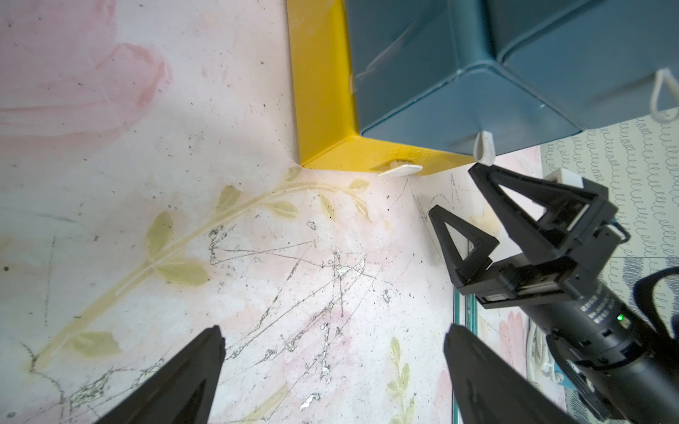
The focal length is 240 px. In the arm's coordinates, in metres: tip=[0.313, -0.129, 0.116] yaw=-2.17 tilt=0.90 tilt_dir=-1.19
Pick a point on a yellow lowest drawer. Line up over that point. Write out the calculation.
Yellow lowest drawer: pixel (333, 147)
Spot straight below the gripper: (257, 309)
Error right in the picture ~ 0.026 m
Error up in the picture ~ 0.102 m
Picture right, in the arm's axes = (cos(yaw), sin(yaw)) = (cos(-2.17), sin(-2.17)) = (-0.564, -0.826)
Picture up, in the arm's axes = (-sin(yaw), cos(yaw)) = (0.826, -0.564)
Move = error right * picture right + error up * picture up = 0.026 * (-0.564, -0.826) + 0.102 * (0.826, -0.564) = (0.070, -0.079) m
Target = tip + move = (0.313, -0.129) + (0.070, -0.079) = (0.383, -0.208) m
Distance to move = sqrt(0.070**2 + (-0.079)**2) = 0.106 m
Lined up before the move (within 0.02 m)? 0.106 >= 0.02, so no
